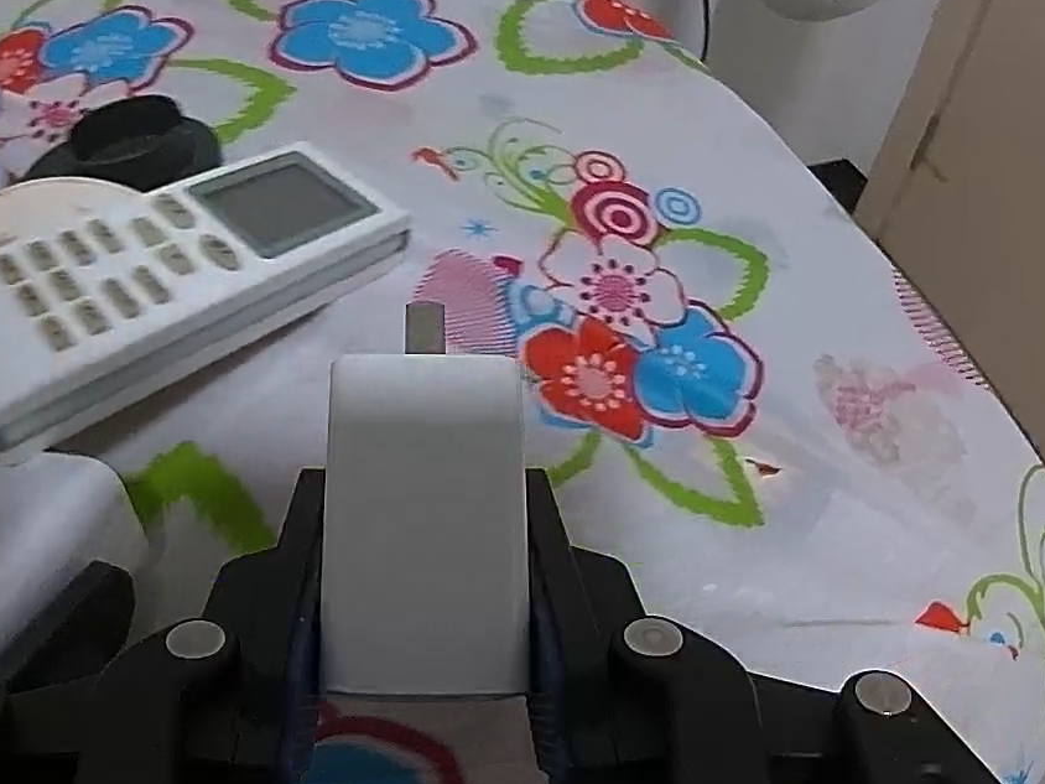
How wide is the small white rectangular block at [422, 489], so I know how far to open the claw? I need it in inches. Answer in JSON.

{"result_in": 1.0}

Who's farther from the camera here, the small white rectangular block at [422, 489] or the white remote at [57, 316]? Answer in JSON.

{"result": "white remote"}

If you stretched a string from the small white rectangular block at [422, 489] straight to the white remote at [57, 316], how long would it be? I need it in inches. Answer in JSON.

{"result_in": 3.5}

